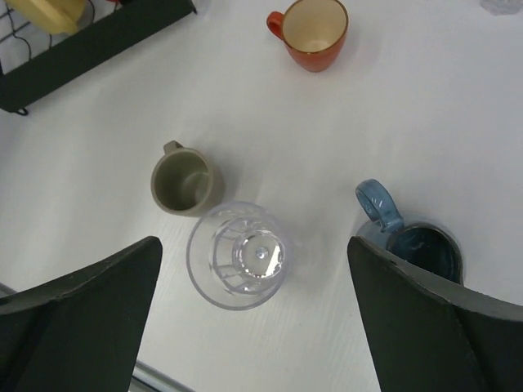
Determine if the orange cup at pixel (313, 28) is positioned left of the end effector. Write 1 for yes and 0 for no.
0

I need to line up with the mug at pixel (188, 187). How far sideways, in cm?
About 8 centimeters left, I think.

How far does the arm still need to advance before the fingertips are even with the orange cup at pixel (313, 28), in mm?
Around 274 millimeters to go.

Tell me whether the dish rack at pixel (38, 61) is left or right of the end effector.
My answer: left.

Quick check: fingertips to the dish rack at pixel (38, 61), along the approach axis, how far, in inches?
11 inches from the fingertips.

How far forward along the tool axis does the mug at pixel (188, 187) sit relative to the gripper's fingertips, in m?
0.16 meters or so.

